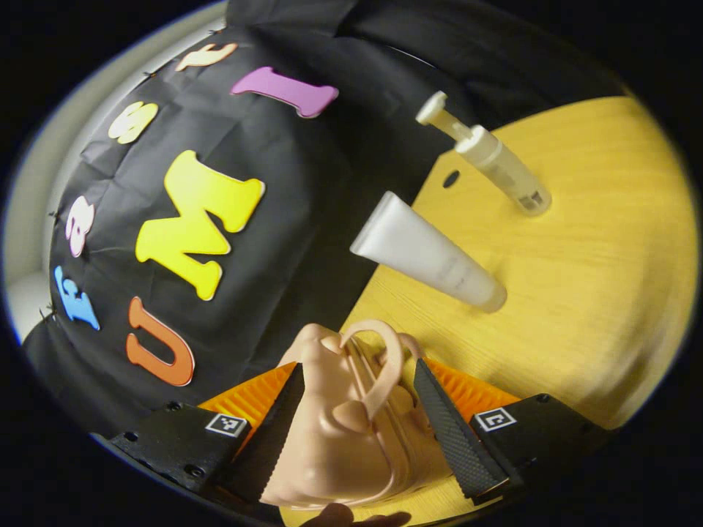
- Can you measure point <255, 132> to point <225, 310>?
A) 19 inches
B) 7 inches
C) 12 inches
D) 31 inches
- A)
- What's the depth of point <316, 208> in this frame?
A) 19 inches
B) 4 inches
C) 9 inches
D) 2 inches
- A)
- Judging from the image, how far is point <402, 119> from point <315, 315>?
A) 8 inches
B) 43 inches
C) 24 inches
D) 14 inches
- C)
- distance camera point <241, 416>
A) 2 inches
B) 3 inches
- B)
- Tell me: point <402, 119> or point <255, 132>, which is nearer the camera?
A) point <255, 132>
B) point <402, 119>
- A)
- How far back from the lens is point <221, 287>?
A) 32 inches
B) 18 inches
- B)
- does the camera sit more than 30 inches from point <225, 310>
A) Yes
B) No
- B)
